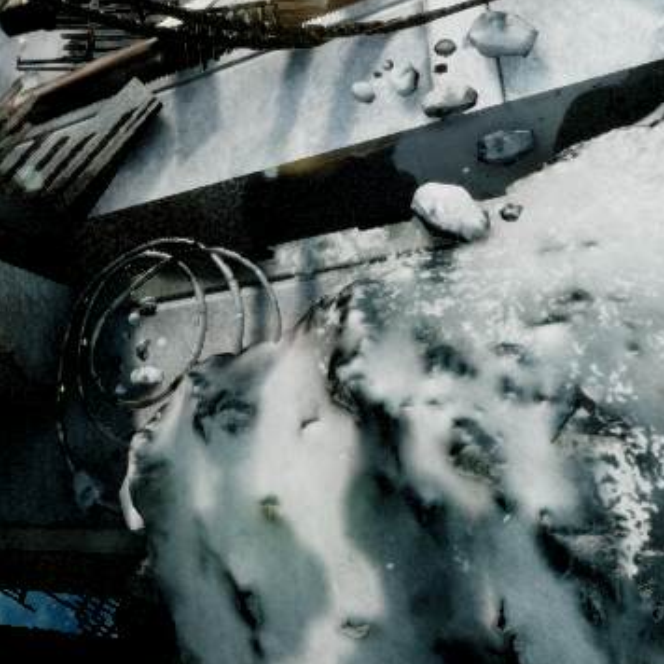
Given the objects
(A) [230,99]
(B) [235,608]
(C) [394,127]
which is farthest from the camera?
(A) [230,99]

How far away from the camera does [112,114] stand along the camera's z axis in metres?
2.30

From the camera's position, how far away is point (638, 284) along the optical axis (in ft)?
4.53

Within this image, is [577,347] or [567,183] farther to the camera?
[567,183]

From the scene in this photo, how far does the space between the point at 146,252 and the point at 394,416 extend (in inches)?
47.4

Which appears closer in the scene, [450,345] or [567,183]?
[450,345]

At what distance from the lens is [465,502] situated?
1.29 metres

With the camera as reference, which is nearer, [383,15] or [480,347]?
[480,347]

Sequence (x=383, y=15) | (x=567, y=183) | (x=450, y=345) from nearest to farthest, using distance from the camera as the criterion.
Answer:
(x=450, y=345)
(x=567, y=183)
(x=383, y=15)

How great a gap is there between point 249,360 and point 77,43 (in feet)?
7.82

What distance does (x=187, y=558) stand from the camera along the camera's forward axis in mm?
1664

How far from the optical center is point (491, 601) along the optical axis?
1.29 metres

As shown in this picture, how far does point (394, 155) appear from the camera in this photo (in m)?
1.81

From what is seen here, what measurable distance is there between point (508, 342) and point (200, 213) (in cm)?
121

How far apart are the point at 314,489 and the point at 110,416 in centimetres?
86

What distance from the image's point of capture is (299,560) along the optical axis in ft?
5.10

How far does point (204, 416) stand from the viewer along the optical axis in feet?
5.40

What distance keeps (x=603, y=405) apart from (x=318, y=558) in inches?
29.3

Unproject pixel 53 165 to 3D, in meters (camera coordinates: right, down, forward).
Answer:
(-1.17, -0.70, 2.35)

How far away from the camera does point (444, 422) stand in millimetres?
1287

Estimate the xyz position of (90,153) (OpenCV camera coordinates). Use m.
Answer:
(-0.95, -0.70, 2.20)

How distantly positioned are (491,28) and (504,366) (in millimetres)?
1039

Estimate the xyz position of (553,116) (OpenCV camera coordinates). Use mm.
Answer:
(614, -605, 1629)
